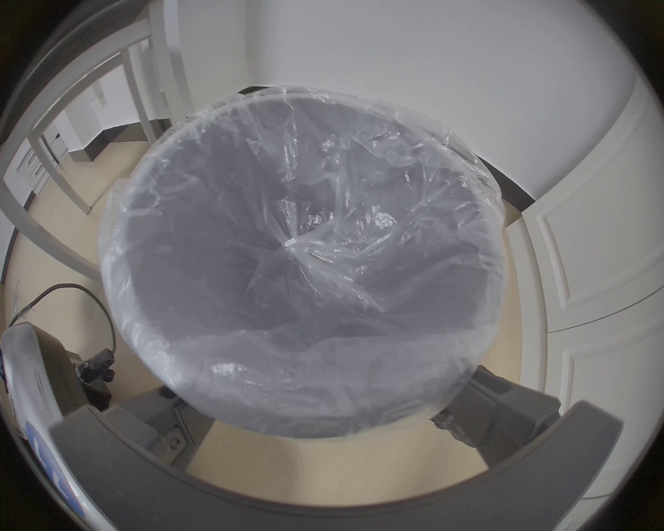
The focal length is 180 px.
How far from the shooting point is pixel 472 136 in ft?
1.422

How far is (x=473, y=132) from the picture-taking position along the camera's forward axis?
0.418 m
